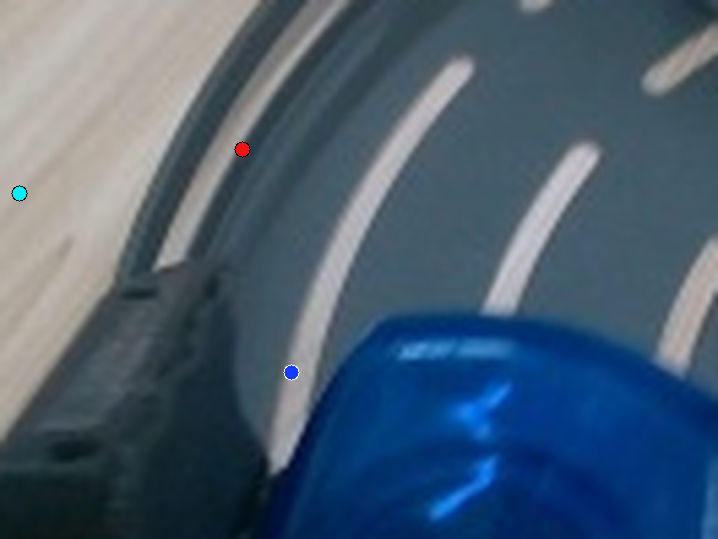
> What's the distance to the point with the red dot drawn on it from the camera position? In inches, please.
11.2 inches
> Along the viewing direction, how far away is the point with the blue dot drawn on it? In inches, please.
10.5 inches
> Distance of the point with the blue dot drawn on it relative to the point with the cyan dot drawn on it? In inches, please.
3.5 inches
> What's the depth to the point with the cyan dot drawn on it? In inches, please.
11.9 inches
